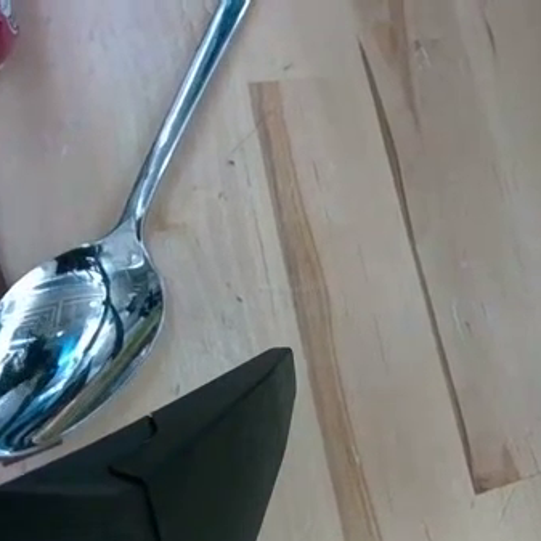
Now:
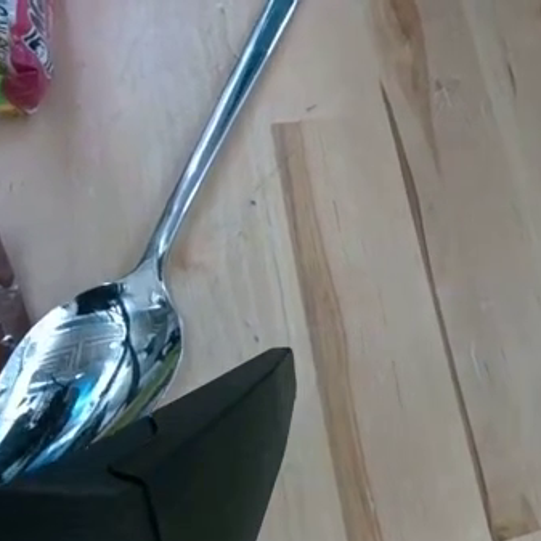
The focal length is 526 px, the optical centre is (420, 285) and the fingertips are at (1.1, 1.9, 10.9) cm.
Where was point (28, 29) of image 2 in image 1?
out of view
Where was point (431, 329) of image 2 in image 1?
[412, 288]
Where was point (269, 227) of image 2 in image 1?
[249, 187]
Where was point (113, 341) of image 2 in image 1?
[93, 300]
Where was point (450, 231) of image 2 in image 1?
[430, 191]
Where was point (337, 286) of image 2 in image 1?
[319, 246]
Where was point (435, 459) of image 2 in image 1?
[418, 414]
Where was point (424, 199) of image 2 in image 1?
[404, 159]
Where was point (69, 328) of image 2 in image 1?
[48, 288]
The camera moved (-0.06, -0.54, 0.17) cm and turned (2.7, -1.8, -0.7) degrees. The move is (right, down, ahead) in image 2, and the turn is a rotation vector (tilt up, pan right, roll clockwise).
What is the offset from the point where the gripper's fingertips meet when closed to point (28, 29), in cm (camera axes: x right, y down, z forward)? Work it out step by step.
In image 1: out of view, so can't triangulate
Estimated depth ≈ 14.9 cm
Right of the camera ≈ -11.3 cm
Down from the camera ≈ -7.3 cm
Offset = (right, down, depth) - fingertips = (-11.3, -7.3, 14.9) - (1.1, 1.9, 10.9) = (-12.4, -9.2, 4.0) cm
Would closing now pinch that exact spot? no
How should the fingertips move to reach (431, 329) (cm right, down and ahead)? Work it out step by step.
In image 1: (412, 288)
Lens distortion: small
Corrected for the turn = (412, 288) rotated by (-2.7, 1.8, 0.7) degrees = (428, 313)
Parallax in y = 313 - 329 = -16 px
Pixels from centre = 313 - 285 = 28 px
Depth = (focal length · move down - pixels from centre · move ahead) / parallax = (526 · (-0.54) - 28 · 0.17) / (-16) = (-284.04 - 4.76) / (-16) = -288.8 / (-16) = 18.1 cm
Right of the camera = (x - centre x) · depth / focal length = (431 - 420) · 18.1 / 526 = 0.4 cm
Down from the camera = (y - centre y) · depth / focal length = (329 - 285) · 18.1 / 526 = 1.5 cm
Offset = (right, down, depth) - fingertips = (0.4, 1.5, 18.1) - (1.1, 1.9, 10.9) = (-0.7, -0.4, 7.2) cm
Would closing now pinch that exact spot? no
